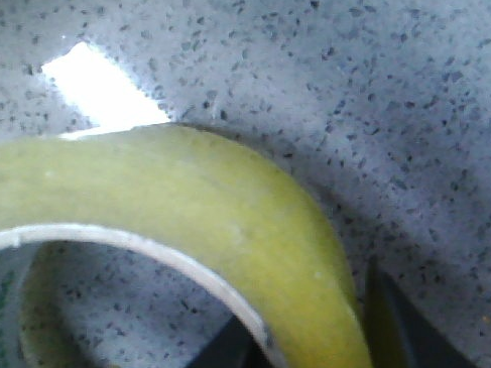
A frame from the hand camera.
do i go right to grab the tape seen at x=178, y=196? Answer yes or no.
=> no
